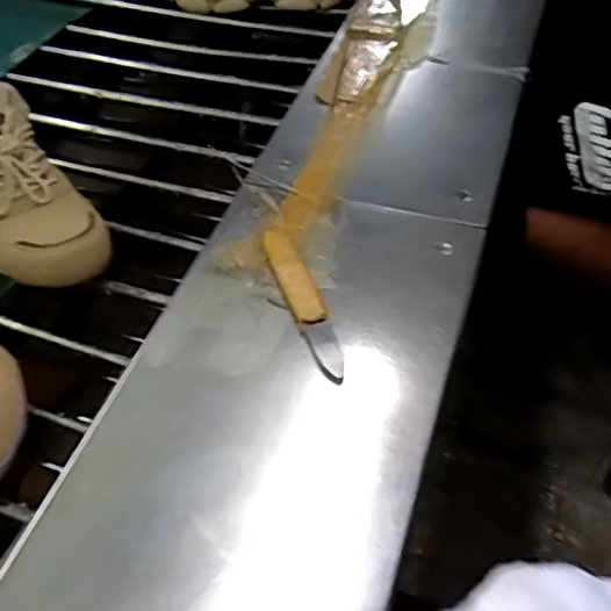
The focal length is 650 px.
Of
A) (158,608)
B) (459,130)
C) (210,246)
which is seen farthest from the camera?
(459,130)

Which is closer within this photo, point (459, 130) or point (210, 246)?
point (210, 246)

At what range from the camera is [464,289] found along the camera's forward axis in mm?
536

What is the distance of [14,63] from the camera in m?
0.864

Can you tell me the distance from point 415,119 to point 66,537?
0.530 m

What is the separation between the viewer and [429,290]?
0.536 meters

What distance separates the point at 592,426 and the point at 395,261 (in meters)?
0.861

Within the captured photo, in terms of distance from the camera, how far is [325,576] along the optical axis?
39.5 cm

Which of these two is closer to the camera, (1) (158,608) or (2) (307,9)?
(1) (158,608)

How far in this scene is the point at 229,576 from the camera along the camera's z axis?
39.8cm

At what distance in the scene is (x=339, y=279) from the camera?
0.547 meters

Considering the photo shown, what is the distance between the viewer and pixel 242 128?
0.772m

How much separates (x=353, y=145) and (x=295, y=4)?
0.367m

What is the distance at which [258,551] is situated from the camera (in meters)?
0.408

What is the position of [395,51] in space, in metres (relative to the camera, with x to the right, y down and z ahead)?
(0.108, -0.304, 0.773)

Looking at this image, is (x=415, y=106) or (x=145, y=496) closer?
(x=145, y=496)

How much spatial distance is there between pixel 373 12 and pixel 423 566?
87.3 cm

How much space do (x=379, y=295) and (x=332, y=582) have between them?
0.754 ft

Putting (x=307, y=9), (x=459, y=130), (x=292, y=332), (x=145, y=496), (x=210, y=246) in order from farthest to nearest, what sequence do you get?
(x=307, y=9) → (x=459, y=130) → (x=210, y=246) → (x=292, y=332) → (x=145, y=496)

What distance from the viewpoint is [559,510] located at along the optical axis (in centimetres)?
112.9

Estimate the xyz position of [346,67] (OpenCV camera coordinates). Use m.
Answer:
(0.048, -0.274, 0.745)

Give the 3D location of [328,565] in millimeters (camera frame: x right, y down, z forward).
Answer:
(14, 161, 400)

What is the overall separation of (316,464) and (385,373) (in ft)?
0.287
